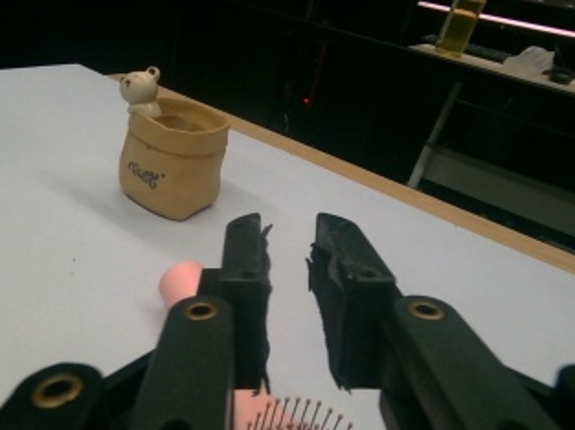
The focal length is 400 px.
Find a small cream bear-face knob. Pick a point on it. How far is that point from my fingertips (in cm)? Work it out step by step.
Where the fingertips would meet: pixel (285, 243), depth: about 11.2 cm
Small cream bear-face knob: pixel (140, 81), depth: about 28.5 cm
Forward = object depth - fingertip depth = 28.5 - 11.2 = 17.3 cm
Right of the fingertips: about -9.0 cm
Down from the fingertips: about -10.6 cm
Distance = sqrt(forward^2 + right^2 + down^2) = sqrt(17.3^2 + (-9.0)^2 + (-10.6)^2) = 22.2 cm
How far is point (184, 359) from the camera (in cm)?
5.7
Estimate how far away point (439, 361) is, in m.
0.056
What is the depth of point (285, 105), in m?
1.831
